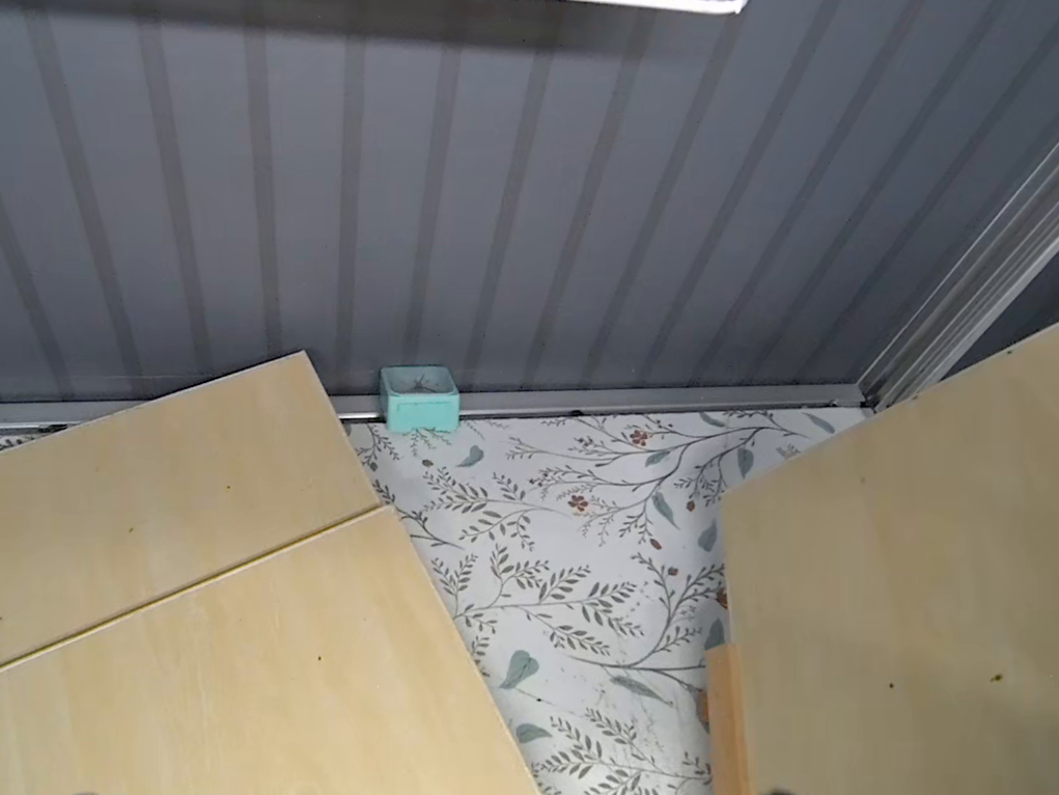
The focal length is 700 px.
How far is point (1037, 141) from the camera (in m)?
0.511
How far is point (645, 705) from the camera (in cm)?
46.3
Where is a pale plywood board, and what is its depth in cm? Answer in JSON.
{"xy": [36, 541], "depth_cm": 43.9}
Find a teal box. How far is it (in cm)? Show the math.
Location: (417, 389)
Edge pixels: (382, 399), (458, 399)
Size in the image = 458 - 382 = 76 px
Real size: about 6.1 cm
Depth = focal length * real size / size in the image = 700 * 6.1 / 76 = 56.2 cm
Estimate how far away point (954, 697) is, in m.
0.291
